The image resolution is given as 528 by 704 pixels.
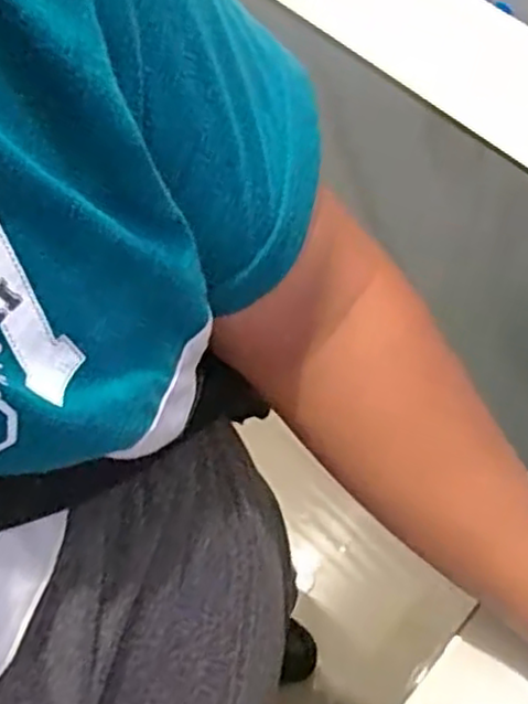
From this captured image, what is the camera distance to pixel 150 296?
244 millimetres

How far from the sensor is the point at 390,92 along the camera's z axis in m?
0.63

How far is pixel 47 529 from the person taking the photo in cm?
27.2

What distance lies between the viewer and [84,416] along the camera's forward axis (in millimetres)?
232

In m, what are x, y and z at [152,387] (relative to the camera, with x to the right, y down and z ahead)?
(-0.036, 0.011, 0.262)

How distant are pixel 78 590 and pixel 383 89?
496 millimetres

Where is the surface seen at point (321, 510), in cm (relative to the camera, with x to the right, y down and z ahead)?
(14.3, 36.5, 185.0)

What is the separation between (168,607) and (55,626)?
5.7cm

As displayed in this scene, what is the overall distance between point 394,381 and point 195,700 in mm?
159

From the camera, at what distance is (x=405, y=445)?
359mm

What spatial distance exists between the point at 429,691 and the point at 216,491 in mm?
194

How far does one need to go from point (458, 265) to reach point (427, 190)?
0.10 m

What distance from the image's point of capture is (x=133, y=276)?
23.4cm

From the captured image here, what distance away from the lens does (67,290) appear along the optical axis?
0.22 m

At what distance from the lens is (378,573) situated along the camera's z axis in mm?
1851

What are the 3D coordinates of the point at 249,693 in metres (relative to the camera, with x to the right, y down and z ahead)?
(-0.005, 0.161, 0.387)

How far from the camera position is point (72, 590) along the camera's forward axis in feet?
0.93
